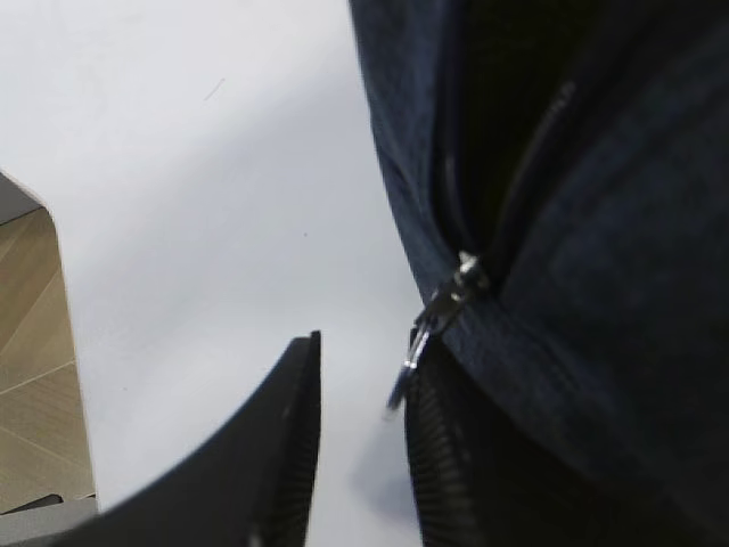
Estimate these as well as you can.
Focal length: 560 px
[INFO] point x=34, y=50 depth: 277 mm
[INFO] point x=278, y=91 depth: 237 mm
[INFO] point x=37, y=302 camera depth: 1088 mm
[INFO] point x=267, y=147 camera range: 223 mm
